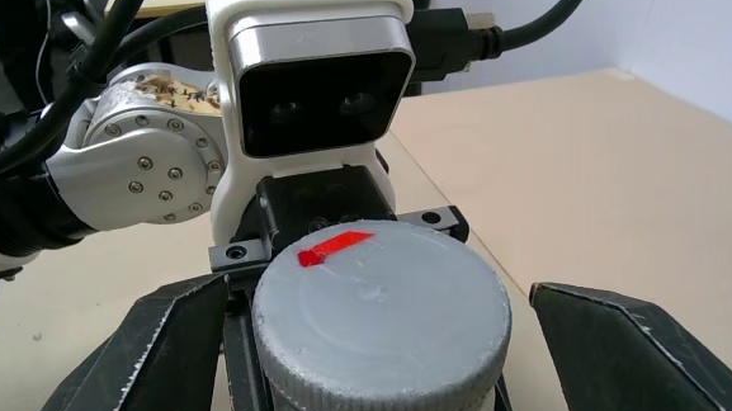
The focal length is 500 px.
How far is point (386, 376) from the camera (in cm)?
7.4
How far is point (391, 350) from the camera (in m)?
0.078
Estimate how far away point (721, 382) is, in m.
0.062
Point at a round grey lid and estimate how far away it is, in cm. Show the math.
Pixel: (382, 339)
Opposite edges: (254, 326), (509, 326)
Apparent size = 509 − 254 = 255 px
True size ≈ 4.2 cm
Depth = focal length × true size / apparent size = 500 × 4.2 / 255 = 8.2 cm
